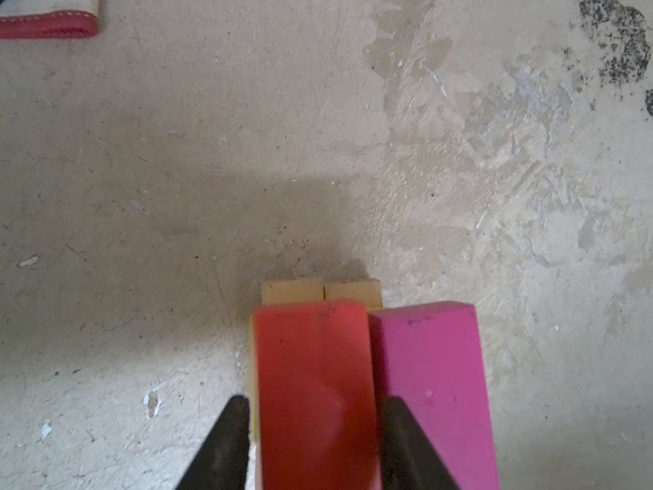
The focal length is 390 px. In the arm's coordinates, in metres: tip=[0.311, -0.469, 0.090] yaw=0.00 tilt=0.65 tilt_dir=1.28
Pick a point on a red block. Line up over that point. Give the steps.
Red block: pixel (312, 339)
Where the gripper would land: (312, 426)
Gap right in the picture ≈ -0.001 m
Gap up in the picture ≈ 0.020 m
Picture right, in the arm's axes = (cos(yaw), sin(yaw)) = (cos(0.00), sin(0.00)) = (1.000, 0.000)
Picture up, in the arm's axes = (-sin(yaw), cos(yaw)) = (0.000, 1.000)
Move = gap right × picture right + gap up × picture up = -0.001 × (1.000, 0.000) + 0.020 × (0.000, 1.000) = (-0.001, 0.020) m
Goal = tip + move = (0.311, -0.469) + (-0.001, 0.020) = (0.310, -0.449) m
Distance to move = √((-0.001)² + 0.020²) = 0.02002 m
Already lined up (within 0.02 m)? 0.02002 ≥ 0.02, so no
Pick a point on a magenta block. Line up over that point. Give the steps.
Magenta block: pixel (429, 369)
Where the gripper would land: (312, 426)
Gap right in the picture ≈ 0.032 m
Gap up in the picture ≈ 0.010 m
Picture right, in the arm's axes = (cos(yaw), sin(yaw)) = (cos(0.00), sin(0.00)) = (1.000, 0.000)
Picture up, in the arm's axes = (-sin(yaw), cos(yaw)) = (0.000, 1.000)
Move = gap right × picture right + gap up × picture up = 0.032 × (1.000, 0.000) + 0.010 × (0.000, 1.000) = (0.032, 0.010) m
Goal = tip + move = (0.311, -0.469) + (0.032, 0.010) = (0.343, -0.459) m
Distance to move = √(0.032² + 0.010²) = 0.034 m
Already lined up (within 0.02 m)? 0.034 ≥ 0.02, so no
